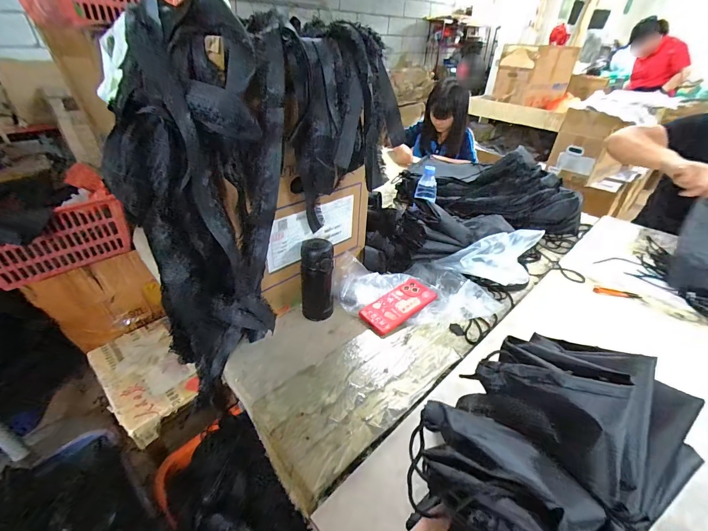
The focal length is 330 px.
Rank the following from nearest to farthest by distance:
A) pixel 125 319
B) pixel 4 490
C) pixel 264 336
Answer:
pixel 264 336, pixel 4 490, pixel 125 319

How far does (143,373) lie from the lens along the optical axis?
82.6 cm

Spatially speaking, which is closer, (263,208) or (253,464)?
(263,208)

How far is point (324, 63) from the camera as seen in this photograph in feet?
1.472

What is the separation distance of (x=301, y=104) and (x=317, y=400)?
17.48 inches

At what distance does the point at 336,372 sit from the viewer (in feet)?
1.825

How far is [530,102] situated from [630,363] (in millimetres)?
2631

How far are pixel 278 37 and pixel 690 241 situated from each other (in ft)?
3.054

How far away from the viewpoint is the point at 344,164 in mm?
505

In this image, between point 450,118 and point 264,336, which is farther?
point 450,118

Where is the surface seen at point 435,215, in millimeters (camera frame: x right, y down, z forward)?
(189, -115, 752)

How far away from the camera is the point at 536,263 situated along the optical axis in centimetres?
83.9

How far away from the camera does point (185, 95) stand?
14.72 inches

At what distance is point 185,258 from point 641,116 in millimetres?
2236

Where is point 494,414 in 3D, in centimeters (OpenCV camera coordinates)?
(15.2, 16.0, 35.3)

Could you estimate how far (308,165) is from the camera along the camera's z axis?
52.7 centimetres

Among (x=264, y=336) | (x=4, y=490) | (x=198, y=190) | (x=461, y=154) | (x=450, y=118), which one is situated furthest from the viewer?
(x=461, y=154)

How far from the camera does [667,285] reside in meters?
0.755

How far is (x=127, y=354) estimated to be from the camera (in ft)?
2.891

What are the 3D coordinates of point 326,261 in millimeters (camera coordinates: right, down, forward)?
(-49, -7, 588)

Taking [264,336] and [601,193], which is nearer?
[264,336]

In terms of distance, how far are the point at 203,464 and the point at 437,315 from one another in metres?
0.662

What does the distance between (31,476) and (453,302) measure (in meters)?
0.996
